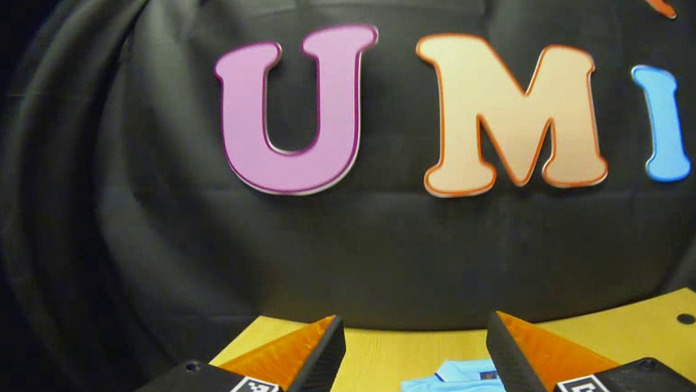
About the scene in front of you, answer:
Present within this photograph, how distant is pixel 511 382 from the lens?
0.073 metres

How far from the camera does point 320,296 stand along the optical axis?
51.3cm

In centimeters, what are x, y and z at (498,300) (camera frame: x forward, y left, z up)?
(43.8, -25.9, -21.7)

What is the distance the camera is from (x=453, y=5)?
38.6cm

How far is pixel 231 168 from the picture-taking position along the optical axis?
0.483m

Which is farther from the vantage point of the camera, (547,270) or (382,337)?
(382,337)

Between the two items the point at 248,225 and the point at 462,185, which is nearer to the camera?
the point at 462,185

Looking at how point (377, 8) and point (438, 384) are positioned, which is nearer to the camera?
point (438, 384)

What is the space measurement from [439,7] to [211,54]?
43.9 cm

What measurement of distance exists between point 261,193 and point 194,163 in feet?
0.540

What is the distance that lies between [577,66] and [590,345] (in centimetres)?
56.8

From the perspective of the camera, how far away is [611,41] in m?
0.308

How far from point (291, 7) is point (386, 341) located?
719 mm

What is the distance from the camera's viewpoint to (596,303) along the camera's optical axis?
390 millimetres

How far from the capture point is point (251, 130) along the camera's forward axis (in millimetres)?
461

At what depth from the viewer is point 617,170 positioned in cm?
33.6

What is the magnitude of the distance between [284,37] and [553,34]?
0.484 meters

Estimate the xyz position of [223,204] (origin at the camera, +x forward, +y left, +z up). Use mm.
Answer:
(505, 233, -18)

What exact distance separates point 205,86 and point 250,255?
370mm

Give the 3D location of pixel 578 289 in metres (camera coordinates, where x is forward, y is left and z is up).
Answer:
(0.395, -0.420, -0.209)

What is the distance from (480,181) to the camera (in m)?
0.399
